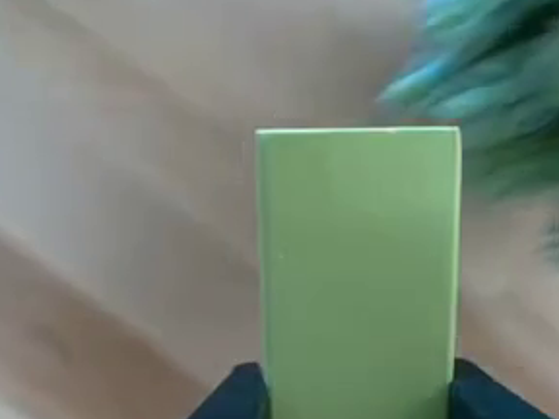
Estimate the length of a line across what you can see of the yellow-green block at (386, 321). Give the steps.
Real span ≈ 2.8 cm
Endpoints: (264, 321), (455, 321)
Apparent span = 455 - 264 = 191 px
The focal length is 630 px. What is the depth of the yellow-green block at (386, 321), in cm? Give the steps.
Distance from the camera = focal length * real span / apparent span = 630 * 2.8 / 191 = 9.2 cm
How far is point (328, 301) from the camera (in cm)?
9.2
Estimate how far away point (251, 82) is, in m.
0.223
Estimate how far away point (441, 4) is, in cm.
13.9
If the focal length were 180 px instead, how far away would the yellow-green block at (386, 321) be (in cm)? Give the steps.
Distance from the camera = focal length * real span / apparent span = 180 * 2.8 / 191 = 2.6 cm
